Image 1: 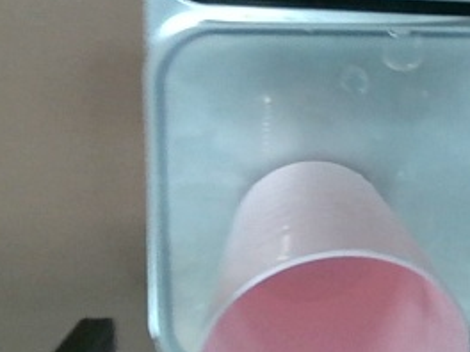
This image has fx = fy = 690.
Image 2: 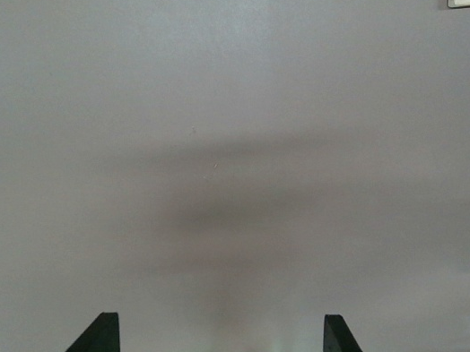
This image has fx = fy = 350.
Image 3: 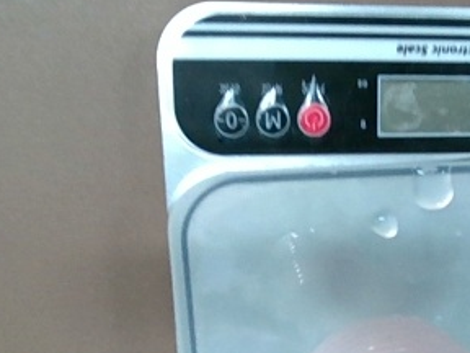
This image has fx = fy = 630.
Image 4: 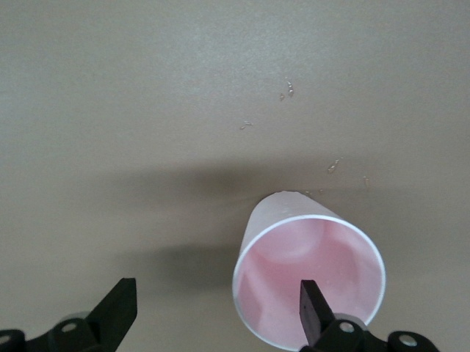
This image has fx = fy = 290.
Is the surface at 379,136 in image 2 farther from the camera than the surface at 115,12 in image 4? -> yep
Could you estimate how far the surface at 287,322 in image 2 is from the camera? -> ~64.1 cm
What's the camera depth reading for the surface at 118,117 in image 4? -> ~19.9 cm
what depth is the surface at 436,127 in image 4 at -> ~19.9 cm
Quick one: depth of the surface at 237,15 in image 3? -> ~22.5 cm
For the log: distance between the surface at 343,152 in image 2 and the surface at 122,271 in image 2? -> ~42.4 cm
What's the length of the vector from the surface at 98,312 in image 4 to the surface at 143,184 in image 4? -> ~10.7 cm
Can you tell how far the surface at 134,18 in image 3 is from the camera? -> ~24.0 cm
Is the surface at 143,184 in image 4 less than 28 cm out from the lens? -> yep
